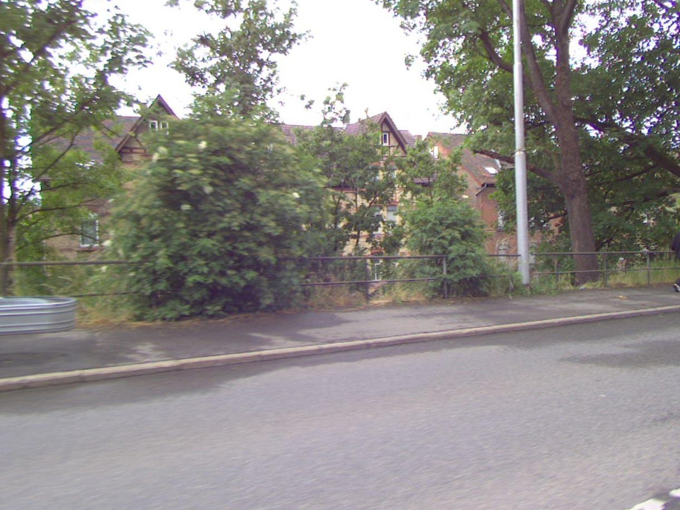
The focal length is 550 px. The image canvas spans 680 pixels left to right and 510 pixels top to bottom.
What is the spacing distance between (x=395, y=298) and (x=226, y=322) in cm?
348

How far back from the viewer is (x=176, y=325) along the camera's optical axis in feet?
26.4

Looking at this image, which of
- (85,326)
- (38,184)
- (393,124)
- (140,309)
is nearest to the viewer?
(85,326)

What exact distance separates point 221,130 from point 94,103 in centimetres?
415

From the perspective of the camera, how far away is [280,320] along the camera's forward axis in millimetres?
8378

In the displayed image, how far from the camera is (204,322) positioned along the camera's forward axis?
8.55m

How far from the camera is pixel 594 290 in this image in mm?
12575

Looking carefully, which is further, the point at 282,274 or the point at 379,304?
the point at 379,304

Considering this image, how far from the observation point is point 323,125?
917 inches

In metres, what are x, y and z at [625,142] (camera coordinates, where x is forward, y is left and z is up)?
(23.05, -11.94, 4.53)

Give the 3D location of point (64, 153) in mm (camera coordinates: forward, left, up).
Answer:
(16298, 8424, 2979)

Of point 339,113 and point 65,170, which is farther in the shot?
point 339,113

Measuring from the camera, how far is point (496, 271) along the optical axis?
41.2 feet

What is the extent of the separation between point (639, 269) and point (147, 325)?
13.9 metres

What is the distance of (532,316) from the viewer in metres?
9.49

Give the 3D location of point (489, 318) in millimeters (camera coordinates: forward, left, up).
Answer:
(9122, -2461, -995)

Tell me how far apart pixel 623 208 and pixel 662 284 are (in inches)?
335

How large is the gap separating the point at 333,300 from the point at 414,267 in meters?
2.37

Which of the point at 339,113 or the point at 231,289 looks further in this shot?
the point at 339,113

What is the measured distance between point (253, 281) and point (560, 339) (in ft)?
15.7

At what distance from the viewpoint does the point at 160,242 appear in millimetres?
8210

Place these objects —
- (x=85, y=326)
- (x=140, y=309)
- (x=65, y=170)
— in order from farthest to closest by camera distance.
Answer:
(x=65, y=170) > (x=140, y=309) > (x=85, y=326)

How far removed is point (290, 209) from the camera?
862 centimetres
